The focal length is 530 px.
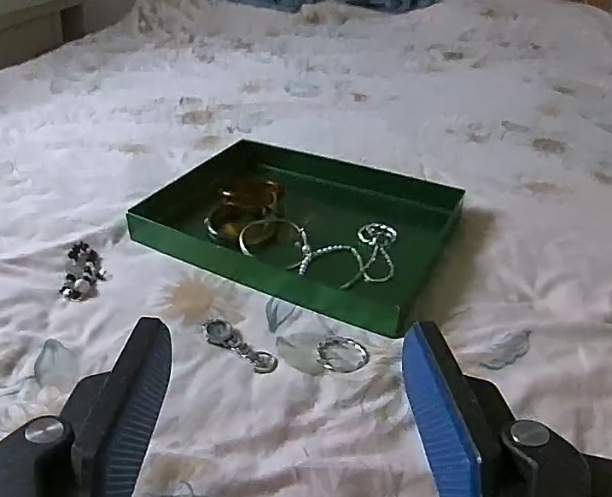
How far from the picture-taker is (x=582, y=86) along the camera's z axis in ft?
3.313

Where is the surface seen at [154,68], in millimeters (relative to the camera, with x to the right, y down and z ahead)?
(-348, -410, 1127)

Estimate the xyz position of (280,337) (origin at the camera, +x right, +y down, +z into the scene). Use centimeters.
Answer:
(-2.0, 7.2, 42.4)

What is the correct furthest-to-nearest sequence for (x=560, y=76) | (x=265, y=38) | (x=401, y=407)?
1. (x=265, y=38)
2. (x=560, y=76)
3. (x=401, y=407)

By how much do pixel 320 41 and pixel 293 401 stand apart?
1.184 m

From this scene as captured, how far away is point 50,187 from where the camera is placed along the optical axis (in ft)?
2.075

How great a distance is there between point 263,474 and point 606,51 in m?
1.461

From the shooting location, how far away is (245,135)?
0.767m

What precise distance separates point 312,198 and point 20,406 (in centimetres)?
38.8

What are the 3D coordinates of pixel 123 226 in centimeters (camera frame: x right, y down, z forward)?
(-19.9, -2.2, 55.2)

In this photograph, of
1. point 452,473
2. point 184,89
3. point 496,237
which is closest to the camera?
point 452,473

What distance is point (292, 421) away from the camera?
0.351 meters

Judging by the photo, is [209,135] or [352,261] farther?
[209,135]

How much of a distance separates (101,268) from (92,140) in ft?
1.150

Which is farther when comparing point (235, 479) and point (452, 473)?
point (235, 479)

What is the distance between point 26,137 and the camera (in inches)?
31.02

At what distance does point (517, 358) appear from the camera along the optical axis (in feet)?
1.261

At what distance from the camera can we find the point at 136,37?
1456 mm

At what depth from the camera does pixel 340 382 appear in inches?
14.98

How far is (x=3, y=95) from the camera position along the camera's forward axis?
3.178 ft

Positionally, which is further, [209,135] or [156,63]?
[156,63]

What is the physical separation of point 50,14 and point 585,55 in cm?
205.6

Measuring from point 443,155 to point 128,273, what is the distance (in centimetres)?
44.5
